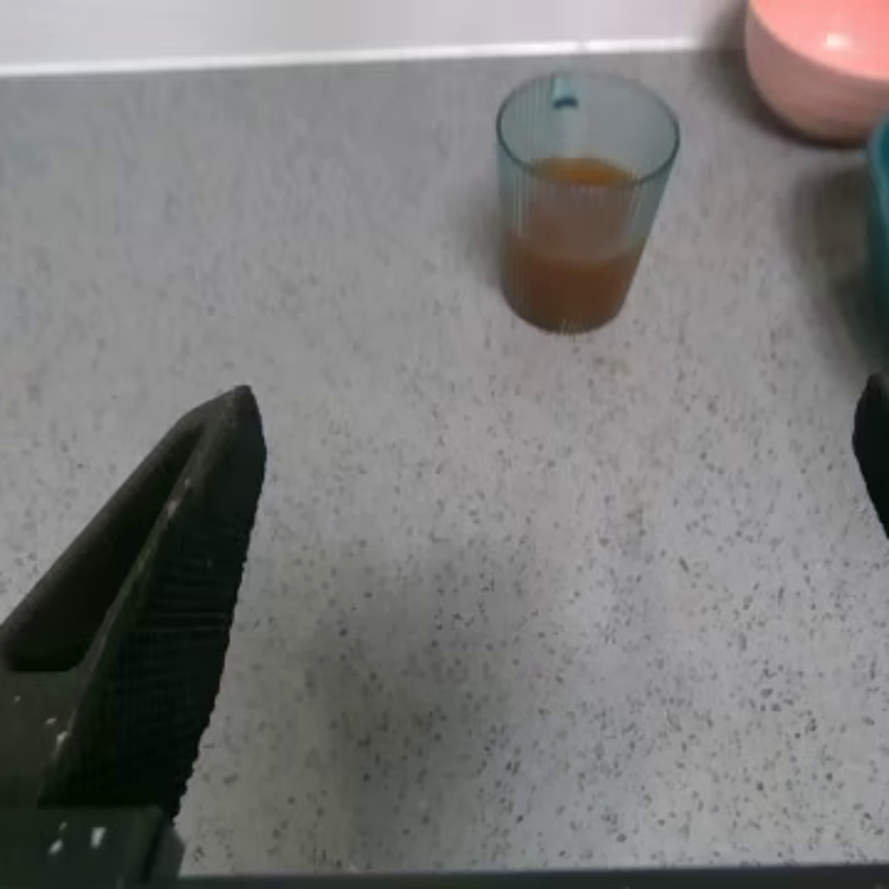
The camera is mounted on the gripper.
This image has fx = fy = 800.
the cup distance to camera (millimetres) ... 348
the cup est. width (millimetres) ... 75
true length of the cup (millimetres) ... 128
